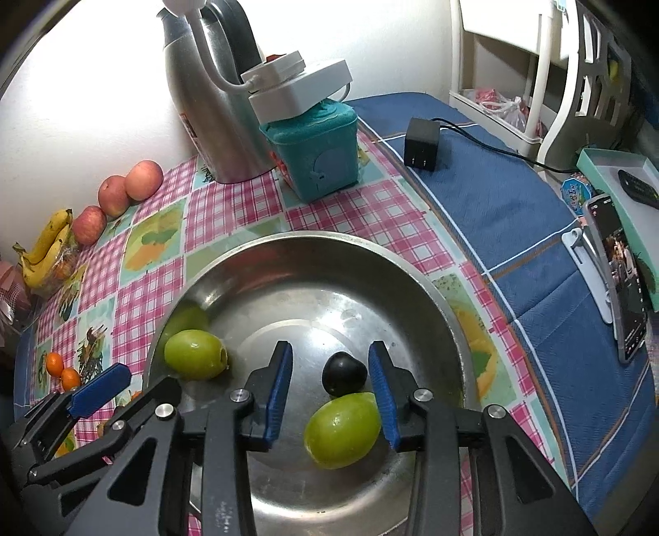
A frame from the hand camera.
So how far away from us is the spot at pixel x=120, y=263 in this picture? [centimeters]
~27.2 cm
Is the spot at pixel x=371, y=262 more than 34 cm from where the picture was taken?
no
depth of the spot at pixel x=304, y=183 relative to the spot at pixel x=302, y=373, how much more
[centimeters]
~5.7 cm
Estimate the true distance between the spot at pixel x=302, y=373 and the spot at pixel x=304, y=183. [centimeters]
~17.1 cm
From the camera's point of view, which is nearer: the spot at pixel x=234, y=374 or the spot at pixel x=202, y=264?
the spot at pixel x=234, y=374
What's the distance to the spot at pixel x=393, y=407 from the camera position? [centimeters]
~7.4 cm
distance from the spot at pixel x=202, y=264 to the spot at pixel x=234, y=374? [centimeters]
~12.3 cm
